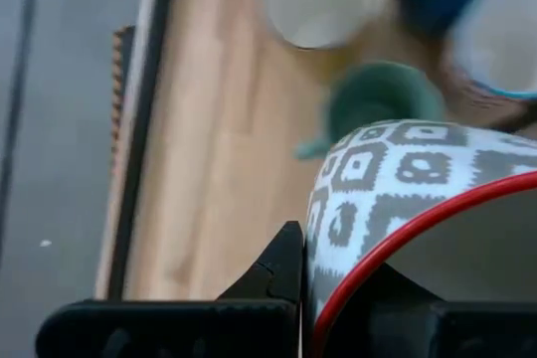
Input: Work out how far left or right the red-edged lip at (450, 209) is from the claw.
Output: From here, 2.0cm to the right.
